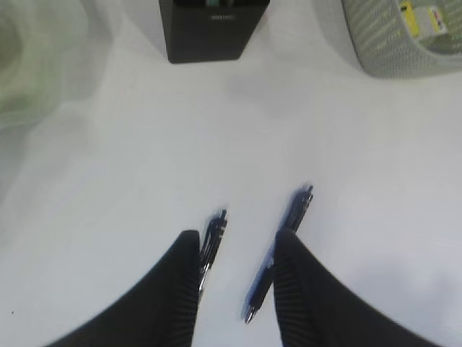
Estimate the straight-line distance from the gripper tips to the sage-green perforated basket at [388, 53]. A rough figure will do.
=> Something like 30 cm.
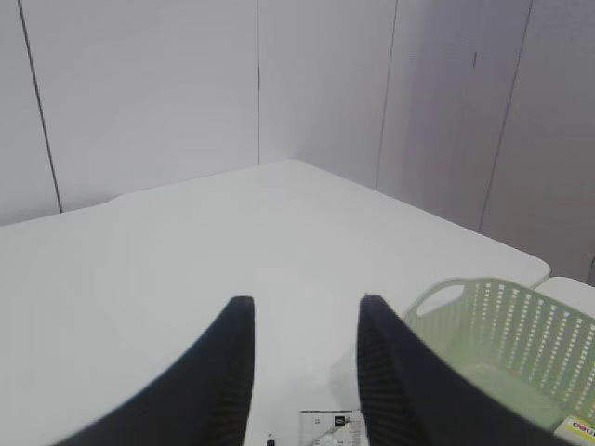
Estimate the straight-line distance from the gripper tips to the basket at [513, 339]. A rough figure will do.
=> Something like 39 cm.
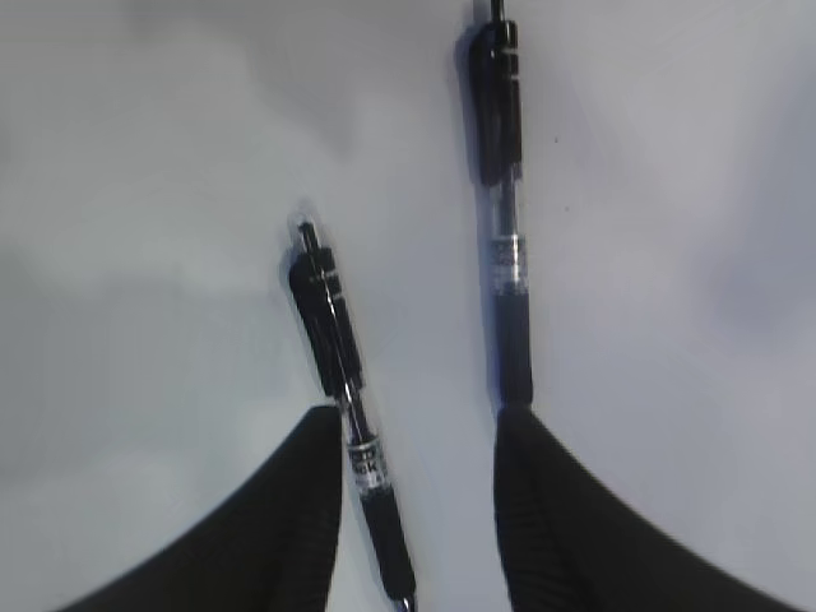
Estimate the straight-line distance from the gripper tips to the pen at [315, 287]. A rough figure will do.
=> Something like 9 cm.
